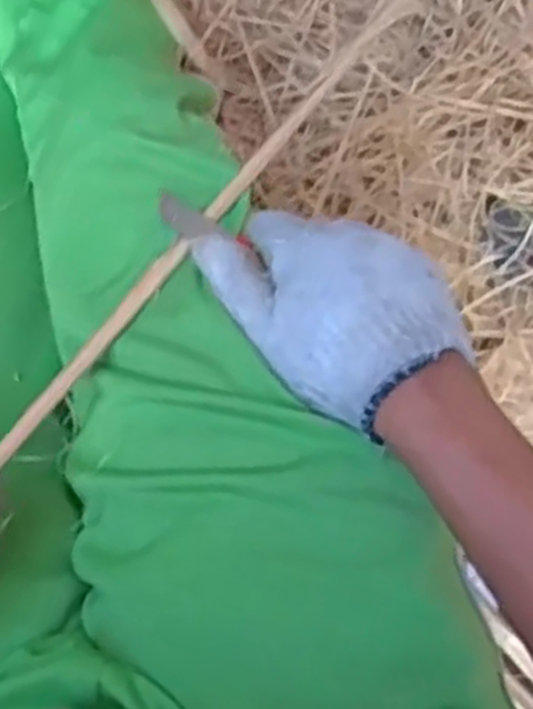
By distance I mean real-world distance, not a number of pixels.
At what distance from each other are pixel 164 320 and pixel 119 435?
6.4 centimetres

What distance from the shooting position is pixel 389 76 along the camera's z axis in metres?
0.740

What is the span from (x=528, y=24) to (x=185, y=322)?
47.6cm

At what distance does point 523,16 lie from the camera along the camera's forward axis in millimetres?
793

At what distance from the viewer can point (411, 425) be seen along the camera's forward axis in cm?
43.4

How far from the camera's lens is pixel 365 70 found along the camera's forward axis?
0.735 metres

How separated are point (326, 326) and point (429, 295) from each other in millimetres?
56

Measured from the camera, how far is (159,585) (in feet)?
1.515

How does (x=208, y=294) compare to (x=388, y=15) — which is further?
(x=388, y=15)

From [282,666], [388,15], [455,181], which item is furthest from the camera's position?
[455,181]

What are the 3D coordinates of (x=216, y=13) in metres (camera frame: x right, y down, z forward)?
(-0.041, -0.283, 0.760)

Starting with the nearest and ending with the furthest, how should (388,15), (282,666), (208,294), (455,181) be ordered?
1. (282,666)
2. (208,294)
3. (388,15)
4. (455,181)

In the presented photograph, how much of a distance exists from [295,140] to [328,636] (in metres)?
0.406

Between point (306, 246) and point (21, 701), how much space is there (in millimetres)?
252

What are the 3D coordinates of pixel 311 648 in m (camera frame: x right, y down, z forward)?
(0.019, 0.129, 0.443)

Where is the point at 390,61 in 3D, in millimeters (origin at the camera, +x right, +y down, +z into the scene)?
(99, -233, 738)

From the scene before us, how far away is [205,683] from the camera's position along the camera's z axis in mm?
445

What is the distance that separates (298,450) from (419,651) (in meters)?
0.102

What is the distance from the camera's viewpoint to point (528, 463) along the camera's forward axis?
0.432 m

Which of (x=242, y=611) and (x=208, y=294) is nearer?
(x=242, y=611)

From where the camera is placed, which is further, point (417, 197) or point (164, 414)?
point (417, 197)

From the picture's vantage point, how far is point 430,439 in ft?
1.412

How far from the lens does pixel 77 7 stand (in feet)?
1.857
